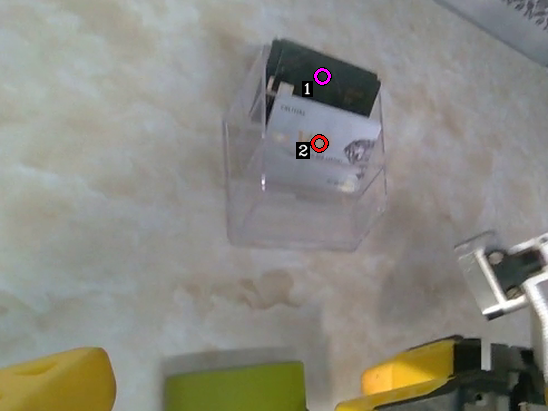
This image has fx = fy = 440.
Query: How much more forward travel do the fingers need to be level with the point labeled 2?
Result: The gripper's remaining advance to be level with the point labeled 2 is 0.227 metres.
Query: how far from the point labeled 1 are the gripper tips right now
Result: The gap between the jaw tips and the point labeled 1 is about 0.247 metres.
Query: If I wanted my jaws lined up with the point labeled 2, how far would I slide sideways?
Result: The side offset from the fingertips to the point labeled 2 works out to 0.008 metres left.
